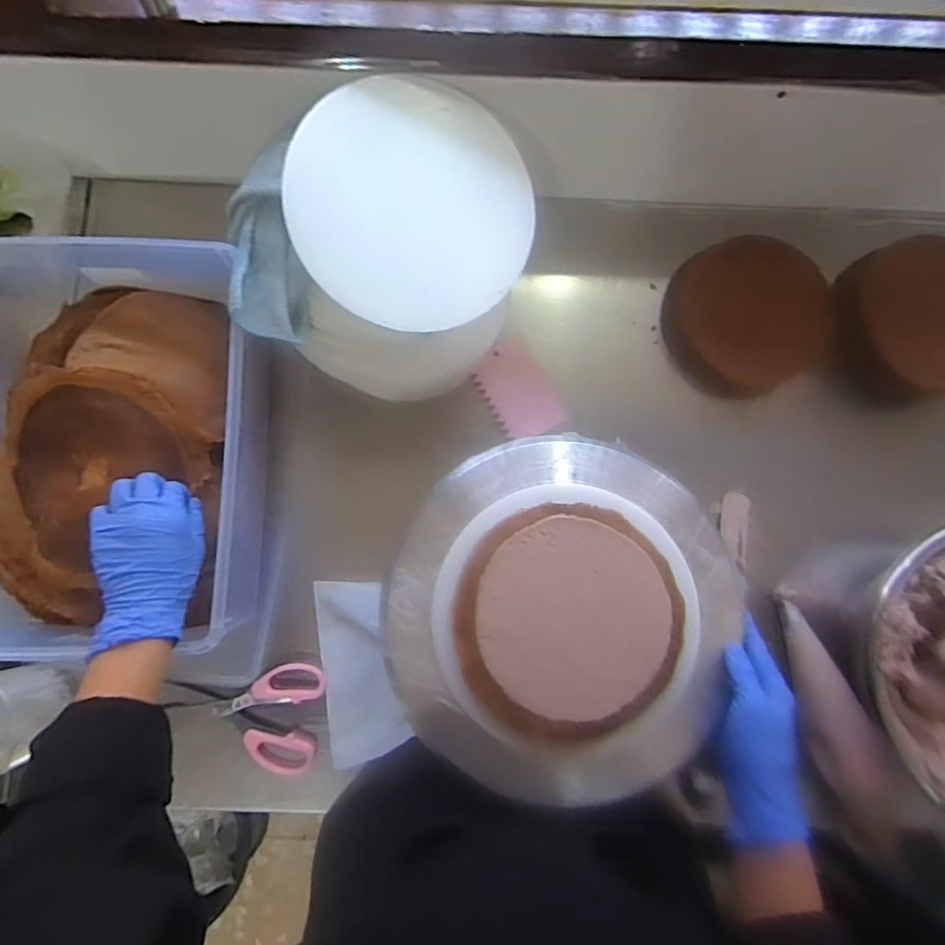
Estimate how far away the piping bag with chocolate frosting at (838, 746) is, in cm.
55.6
